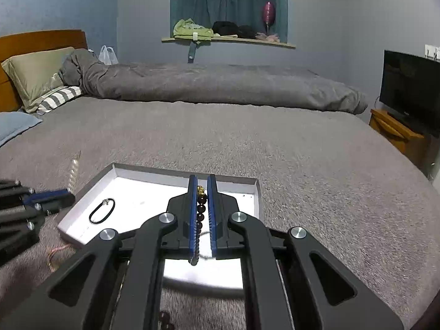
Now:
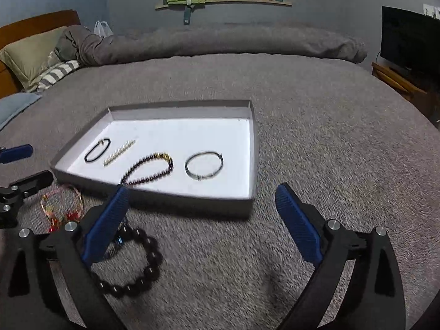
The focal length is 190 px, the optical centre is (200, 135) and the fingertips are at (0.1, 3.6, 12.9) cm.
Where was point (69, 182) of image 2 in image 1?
[73, 243]
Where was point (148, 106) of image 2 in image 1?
[155, 171]
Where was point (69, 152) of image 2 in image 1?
[74, 208]
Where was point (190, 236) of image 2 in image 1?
[199, 312]
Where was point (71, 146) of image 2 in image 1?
[76, 203]
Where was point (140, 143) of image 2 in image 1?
[145, 209]
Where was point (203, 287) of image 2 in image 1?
out of view
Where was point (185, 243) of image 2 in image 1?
[195, 317]
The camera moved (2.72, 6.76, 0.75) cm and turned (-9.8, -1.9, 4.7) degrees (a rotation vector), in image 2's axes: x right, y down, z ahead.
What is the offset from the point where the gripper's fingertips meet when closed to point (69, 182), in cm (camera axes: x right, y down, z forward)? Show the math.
Match in image 1: (73, 243)
Lens distortion: too large to triangulate
Estimated depth ~ 21.9 cm
Right of the camera ~ -18.8 cm
Down from the camera ~ 6.8 cm
From the fingertips = (right, down, depth) - fingertips = (-18.8, 6.8, 21.9) - (0.1, 3.6, 12.9) = (-18.9, 3.2, 9.0) cm
Between the fingers? no
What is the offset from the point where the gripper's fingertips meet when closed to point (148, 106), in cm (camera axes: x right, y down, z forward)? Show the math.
Match in image 1: (155, 171)
Lens distortion: too large to triangulate
Estimated depth ~ 34.3 cm
Right of the camera ~ -9.6 cm
Down from the camera ~ -5.5 cm
From the fingertips = (right, down, depth) - fingertips = (-9.6, -5.5, 34.3) - (0.1, 3.6, 12.9) = (-9.7, -9.1, 21.4) cm
Between the fingers? no
